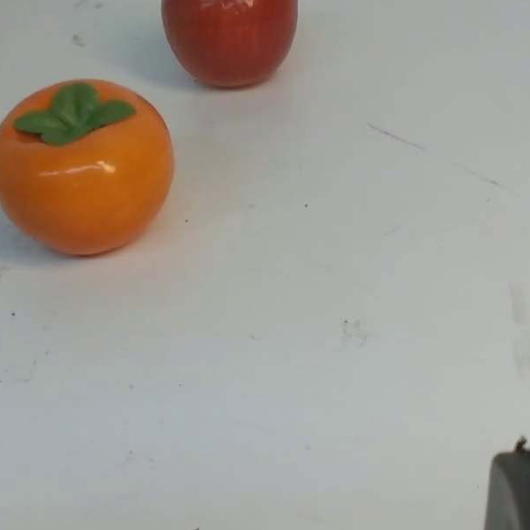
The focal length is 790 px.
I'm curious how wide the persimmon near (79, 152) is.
Approximately 8.1 centimeters
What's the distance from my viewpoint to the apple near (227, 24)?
Approximately 43.6 centimeters
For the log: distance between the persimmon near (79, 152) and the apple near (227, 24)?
Approximately 14.8 centimeters
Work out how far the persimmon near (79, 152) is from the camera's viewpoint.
Approximately 33.5 centimeters
